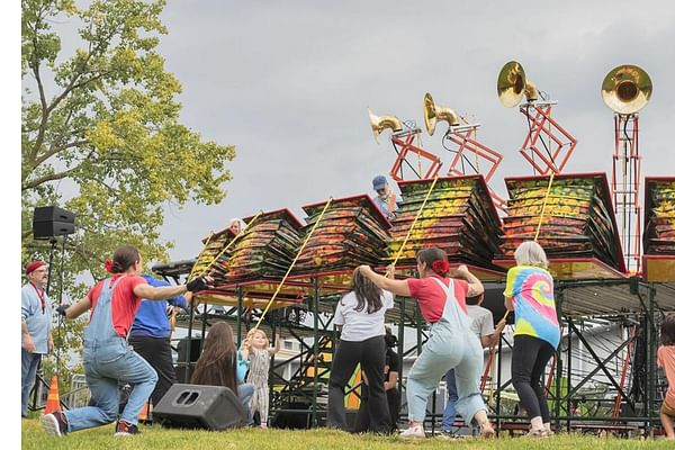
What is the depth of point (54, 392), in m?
10.875
